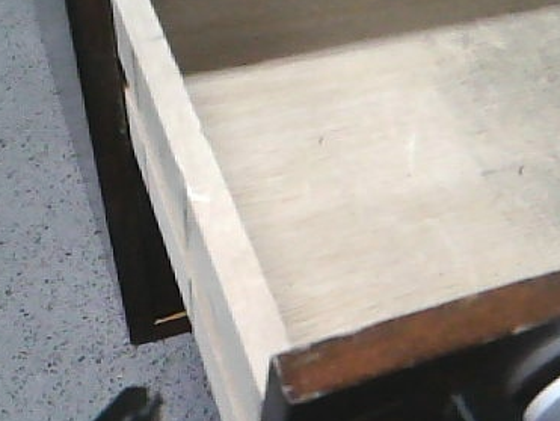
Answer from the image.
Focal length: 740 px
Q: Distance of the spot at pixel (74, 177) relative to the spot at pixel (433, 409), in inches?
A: 12.2 inches.
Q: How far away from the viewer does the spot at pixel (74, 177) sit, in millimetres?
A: 409 millimetres.
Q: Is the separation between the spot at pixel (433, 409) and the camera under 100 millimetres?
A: Nope.
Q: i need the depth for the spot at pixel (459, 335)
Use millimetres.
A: 125 millimetres.
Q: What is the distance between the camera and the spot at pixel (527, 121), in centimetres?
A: 27.3 centimetres.
